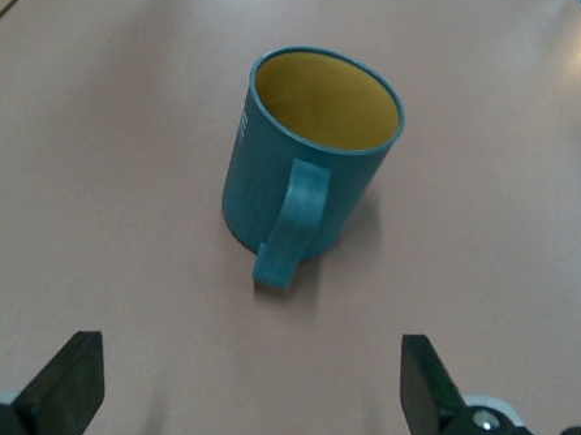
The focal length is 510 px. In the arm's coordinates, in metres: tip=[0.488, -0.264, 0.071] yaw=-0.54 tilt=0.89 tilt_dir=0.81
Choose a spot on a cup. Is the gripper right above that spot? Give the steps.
Cup: pixel (310, 162)
Going straight down, the gripper lands at: (218, 417)
Error right in the picture ≈ 0.023 m
Error up in the picture ≈ 0.084 m
Picture right, in the arm's axes = (cos(yaw), sin(yaw)) = (cos(-0.54), sin(-0.54)) = (0.858, -0.514)
Picture up, in the arm's axes = (-sin(yaw), cos(yaw)) = (0.514, 0.858)
Move = error right × picture right + error up × picture up = 0.023 × (0.858, -0.514) + 0.084 × (0.514, 0.858) = (0.063, 0.060) m
New position = tip + move = (0.488, -0.264) + (0.063, 0.060) = (0.551, -0.204) m
Length of the move = √(0.063² + 0.060²) = 0.087 m
Lined up (within 0.02 m)? 0.087 ≥ 0.02, so no
